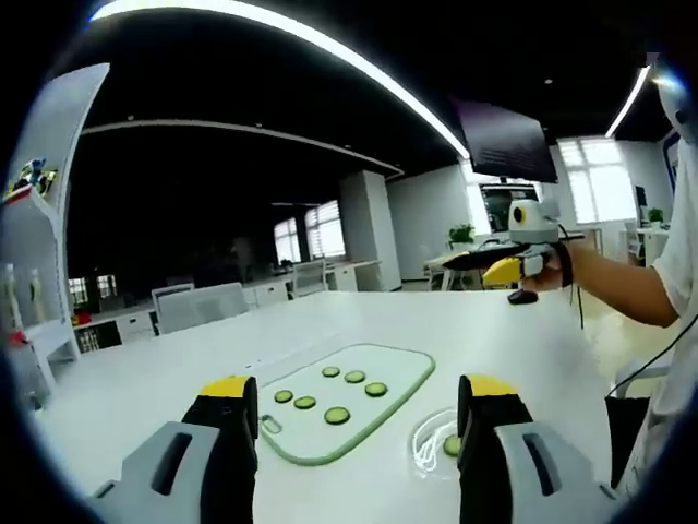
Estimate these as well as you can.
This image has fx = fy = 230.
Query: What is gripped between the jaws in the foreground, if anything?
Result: Nothing
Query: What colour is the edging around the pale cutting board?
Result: Green
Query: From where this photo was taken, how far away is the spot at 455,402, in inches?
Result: approximately 9.3 inches
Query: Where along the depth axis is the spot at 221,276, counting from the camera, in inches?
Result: approximately 135.2 inches
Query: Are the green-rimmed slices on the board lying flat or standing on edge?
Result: The slices are lying flat on the board.
